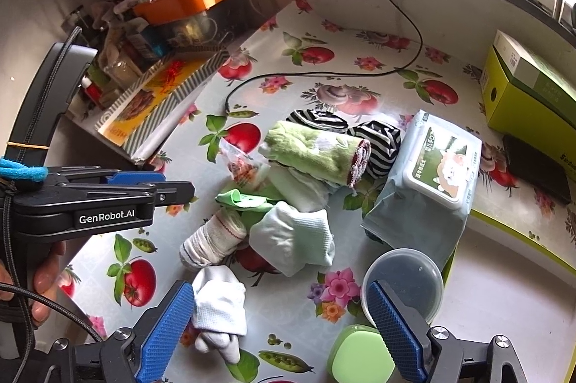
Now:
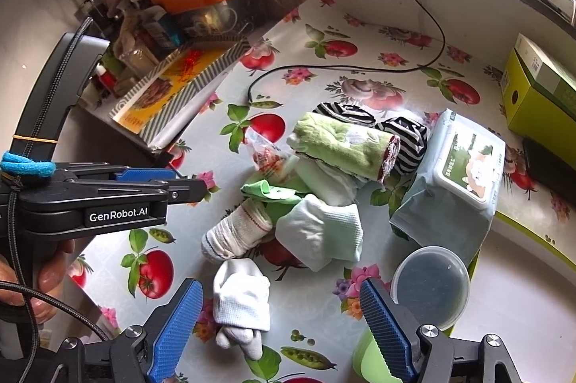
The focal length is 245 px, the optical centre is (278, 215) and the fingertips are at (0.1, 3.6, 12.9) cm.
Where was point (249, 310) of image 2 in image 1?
[225, 315]
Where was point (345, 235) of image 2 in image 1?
[315, 241]
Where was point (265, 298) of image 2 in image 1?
[241, 303]
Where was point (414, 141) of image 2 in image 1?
[386, 144]
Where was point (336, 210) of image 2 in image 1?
[305, 216]
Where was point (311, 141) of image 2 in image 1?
[281, 149]
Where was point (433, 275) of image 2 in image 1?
[404, 277]
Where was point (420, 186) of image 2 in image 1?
[390, 189]
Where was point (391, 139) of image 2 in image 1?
[360, 143]
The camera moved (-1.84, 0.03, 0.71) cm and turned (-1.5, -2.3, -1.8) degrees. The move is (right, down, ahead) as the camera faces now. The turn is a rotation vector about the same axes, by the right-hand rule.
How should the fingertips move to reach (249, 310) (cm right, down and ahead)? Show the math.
In image 1: (225, 315)
Lens distortion: too large to triangulate
Estimated depth ~ 21.2 cm
Right of the camera ~ -2.7 cm
Down from the camera ~ 8.7 cm
Offset = (right, down, depth) - fingertips = (-2.7, 8.7, 21.2) - (0.1, 3.6, 12.9) = (-2.8, 5.1, 8.3) cm
Between the fingers? no
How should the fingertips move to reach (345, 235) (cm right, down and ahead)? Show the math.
In image 1: (315, 241)
Lens distortion: too large to triangulate
Estimated depth ~ 21.1 cm
Right of the camera ~ 5.9 cm
Down from the camera ~ 1.8 cm
Offset = (right, down, depth) - fingertips = (5.9, 1.8, 21.1) - (0.1, 3.6, 12.9) = (5.8, -1.8, 8.2) cm
Between the fingers? no
